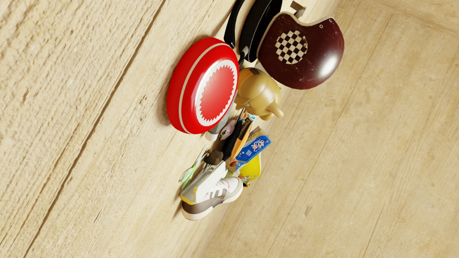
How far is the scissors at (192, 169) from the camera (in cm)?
108.4
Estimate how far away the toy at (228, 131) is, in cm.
122.7
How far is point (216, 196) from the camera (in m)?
1.197
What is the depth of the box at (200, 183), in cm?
115.0
